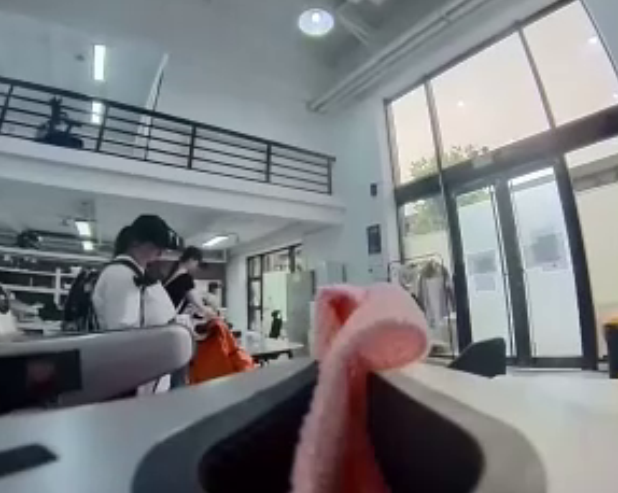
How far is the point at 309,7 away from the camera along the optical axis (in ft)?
15.90

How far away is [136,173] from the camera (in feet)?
13.04

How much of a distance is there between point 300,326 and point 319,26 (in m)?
5.11

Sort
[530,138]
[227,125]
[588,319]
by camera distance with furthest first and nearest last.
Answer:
[227,125]
[530,138]
[588,319]

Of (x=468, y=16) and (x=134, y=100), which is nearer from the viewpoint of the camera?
(x=468, y=16)

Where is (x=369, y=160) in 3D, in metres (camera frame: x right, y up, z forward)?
(1.038, 1.483, 5.420)

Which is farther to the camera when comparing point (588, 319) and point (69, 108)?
point (69, 108)

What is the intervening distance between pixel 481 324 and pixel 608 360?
1.66m

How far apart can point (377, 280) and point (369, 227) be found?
903mm

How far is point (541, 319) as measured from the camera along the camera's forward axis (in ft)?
10.77

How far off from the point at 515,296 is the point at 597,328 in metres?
1.04

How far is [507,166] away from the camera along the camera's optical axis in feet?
11.92

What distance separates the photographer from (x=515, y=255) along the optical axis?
3575 millimetres

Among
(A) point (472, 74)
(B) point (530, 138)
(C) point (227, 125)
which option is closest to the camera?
(B) point (530, 138)

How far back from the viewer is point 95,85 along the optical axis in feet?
17.72

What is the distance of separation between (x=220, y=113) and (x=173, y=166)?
1.50 m

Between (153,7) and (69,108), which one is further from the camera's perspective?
(153,7)

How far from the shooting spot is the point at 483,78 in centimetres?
392.5

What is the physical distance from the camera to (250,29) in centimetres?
538.8

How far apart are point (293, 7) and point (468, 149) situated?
155.07 inches

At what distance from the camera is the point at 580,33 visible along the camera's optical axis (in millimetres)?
2685

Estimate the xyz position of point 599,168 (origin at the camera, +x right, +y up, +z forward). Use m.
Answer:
(3.207, 0.770, 2.716)

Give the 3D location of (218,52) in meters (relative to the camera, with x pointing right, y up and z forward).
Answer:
(-1.704, 3.417, 5.162)
